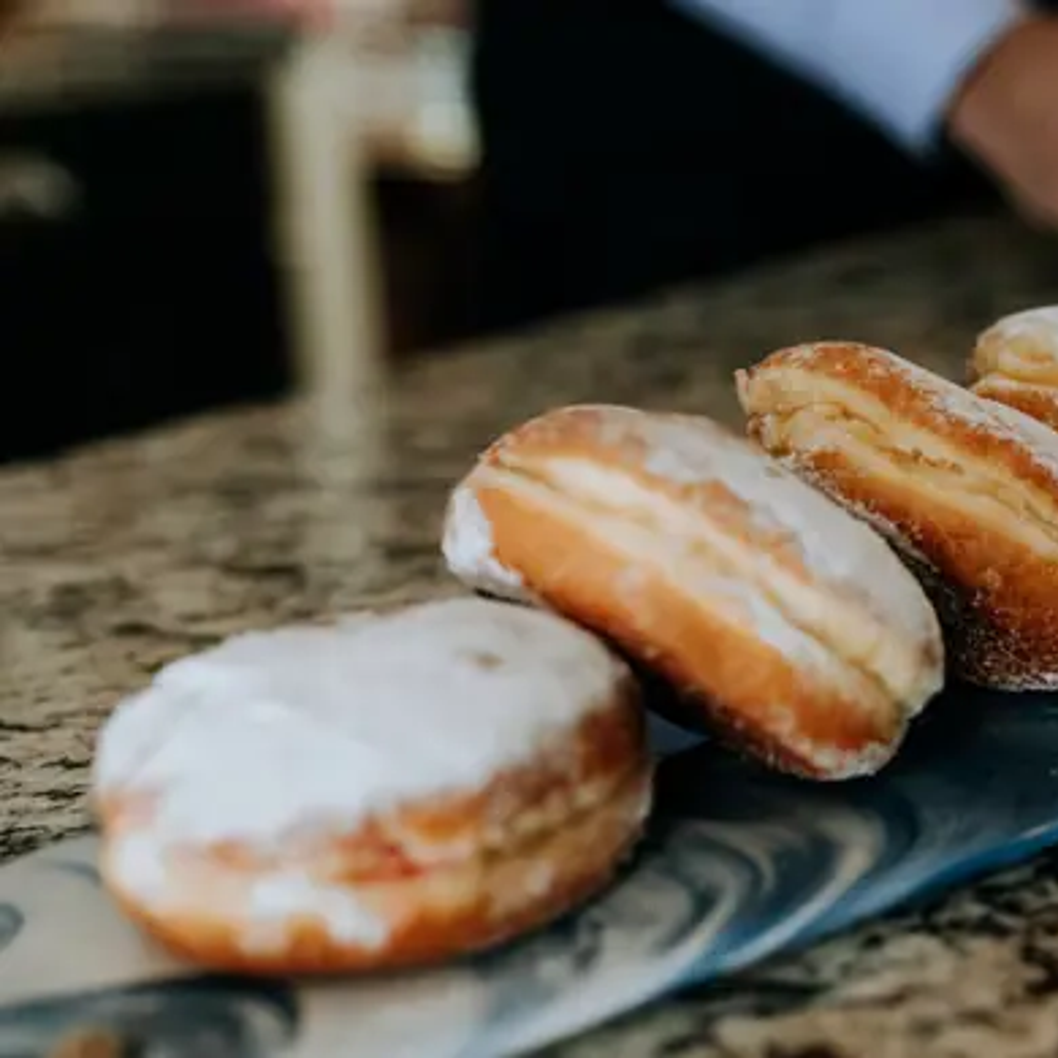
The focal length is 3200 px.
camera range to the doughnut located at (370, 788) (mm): 506
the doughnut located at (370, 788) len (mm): 88
